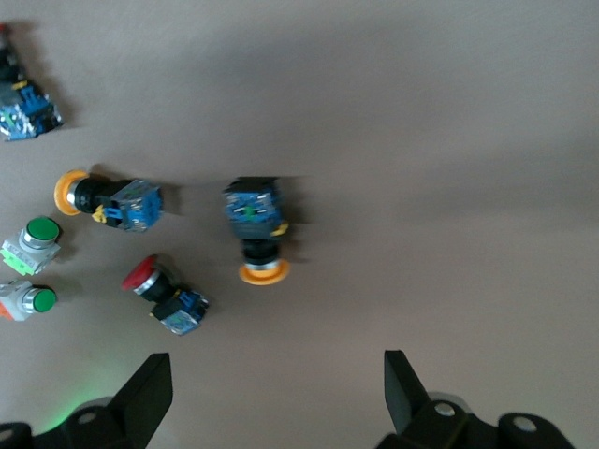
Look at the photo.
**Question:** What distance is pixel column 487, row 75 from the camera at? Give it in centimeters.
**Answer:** ~20.4 cm

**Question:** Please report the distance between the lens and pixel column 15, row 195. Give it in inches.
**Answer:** ~13.7 in

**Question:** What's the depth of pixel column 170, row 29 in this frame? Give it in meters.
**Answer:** ~0.232 m

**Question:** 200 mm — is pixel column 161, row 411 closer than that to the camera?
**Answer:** yes

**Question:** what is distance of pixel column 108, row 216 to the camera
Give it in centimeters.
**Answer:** ~28.5 cm

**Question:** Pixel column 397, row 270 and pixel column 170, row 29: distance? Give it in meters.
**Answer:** ~0.236 m

